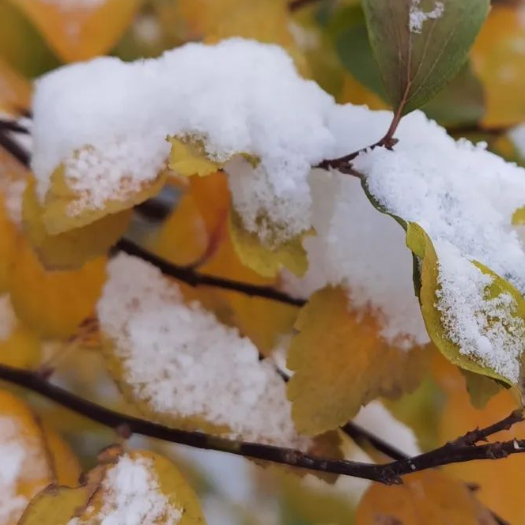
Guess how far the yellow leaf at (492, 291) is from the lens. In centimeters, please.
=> 16.0
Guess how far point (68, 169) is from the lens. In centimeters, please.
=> 17.9
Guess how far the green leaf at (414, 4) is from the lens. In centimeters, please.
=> 17.4
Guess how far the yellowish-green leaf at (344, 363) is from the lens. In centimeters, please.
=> 17.7
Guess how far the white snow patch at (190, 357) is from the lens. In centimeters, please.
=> 19.2
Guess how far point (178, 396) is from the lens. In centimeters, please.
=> 18.8
